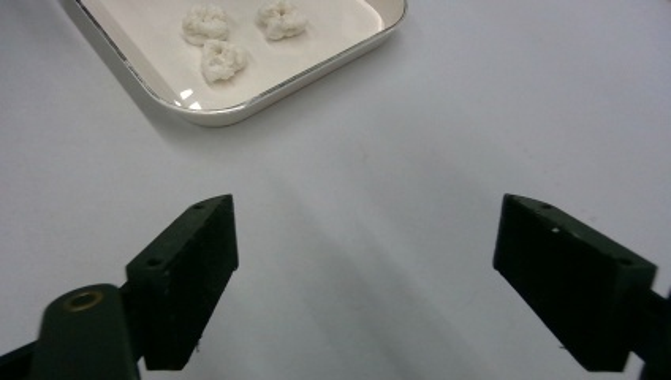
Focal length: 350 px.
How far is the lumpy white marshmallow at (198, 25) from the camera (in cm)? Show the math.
Actual span ≈ 2.2 cm
Edge pixels: (182, 25), (227, 25)
Span in pixels = 227 - 182 = 45 px
Distance from the camera = focal length × actual span / span in pixels = 350 × 2.2 / 45 = 17.1 cm
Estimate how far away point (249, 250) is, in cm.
13.6
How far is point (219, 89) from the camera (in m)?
0.166
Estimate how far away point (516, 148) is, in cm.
18.2
